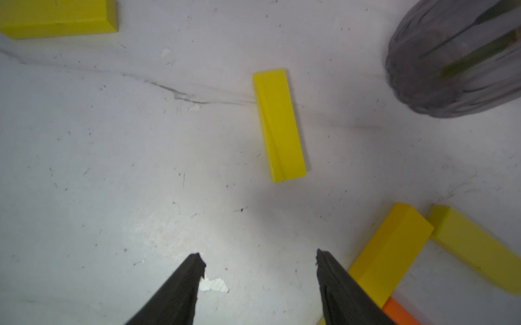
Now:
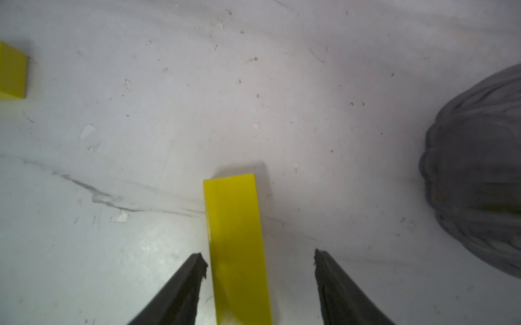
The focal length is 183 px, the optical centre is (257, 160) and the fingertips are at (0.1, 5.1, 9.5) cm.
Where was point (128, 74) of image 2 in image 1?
[189, 13]
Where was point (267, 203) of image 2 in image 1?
[291, 94]
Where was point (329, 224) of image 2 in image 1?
[331, 105]
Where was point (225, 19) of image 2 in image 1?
out of view
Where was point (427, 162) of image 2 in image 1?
[389, 60]
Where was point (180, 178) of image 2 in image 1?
[233, 81]
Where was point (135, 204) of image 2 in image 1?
[204, 99]
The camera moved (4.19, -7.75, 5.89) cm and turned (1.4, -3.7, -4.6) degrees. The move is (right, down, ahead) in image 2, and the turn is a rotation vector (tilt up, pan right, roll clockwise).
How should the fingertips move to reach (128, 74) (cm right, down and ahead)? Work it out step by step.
Match in image 1: (189, 13)
Lens distortion: small
Without the rotation = (189, 13) rotated by (-1.4, 3.7, 4.6) degrees = (215, 19)
Parallax in x = 215 - 128 = 87 px
Pixels from centre = 215 - 257 = -42 px
Depth = (focal length * move right - pixels from centre * move ahead) / parallax = (183 * 4.19 - (-42) * 5.89) / 87 = (766.77 - (-247.38)) / 87 = 1014.15 / 87 = 11.7 cm
Right of the camera ≈ -8.3 cm
Down from the camera ≈ -5.1 cm
From the fingertips = (right, down, depth) - fingertips = (-8.3, -5.1, 11.7) - (0.1, 5.1, 9.5) = (-8.4, -10.2, 2.2) cm
Between the fingers? no
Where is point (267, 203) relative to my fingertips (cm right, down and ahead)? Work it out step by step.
Match in image 1: (291, 94)
Lens distortion: small, but non-square pixels can throw off triangulation
Estimated depth ≈ 11.7 cm
Right of the camera ≈ 0.6 cm
Down from the camera ≈ 2.6 cm
From the fingertips = (right, down, depth) - fingertips = (0.6, 2.6, 11.7) - (0.1, 5.1, 9.5) = (0.5, -2.5, 2.2) cm
Between the fingers? no
